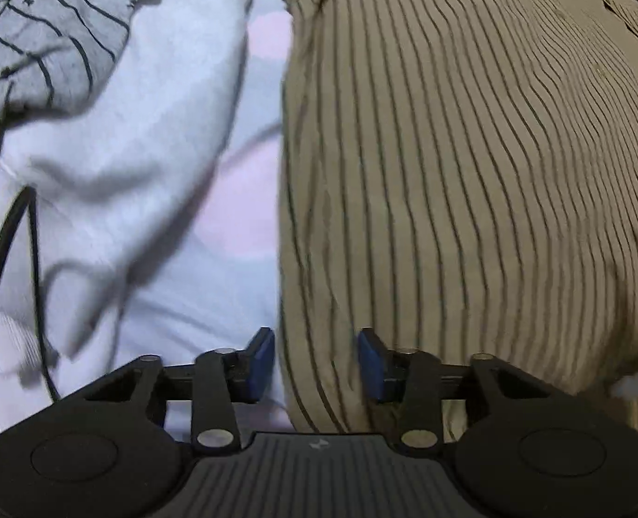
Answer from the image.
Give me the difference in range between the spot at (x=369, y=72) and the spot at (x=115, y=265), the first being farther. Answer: Something like 62 millimeters.
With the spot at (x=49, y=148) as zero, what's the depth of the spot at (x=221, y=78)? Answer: That's about 48 millimeters.
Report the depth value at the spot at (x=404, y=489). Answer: It's about 47 millimeters away.
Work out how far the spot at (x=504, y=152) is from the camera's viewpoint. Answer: The depth is 185 millimeters.
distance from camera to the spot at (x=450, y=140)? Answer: The spot at (x=450, y=140) sits about 188 millimeters away.
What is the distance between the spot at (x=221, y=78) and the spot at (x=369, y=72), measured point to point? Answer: My estimate is 95 millimeters.
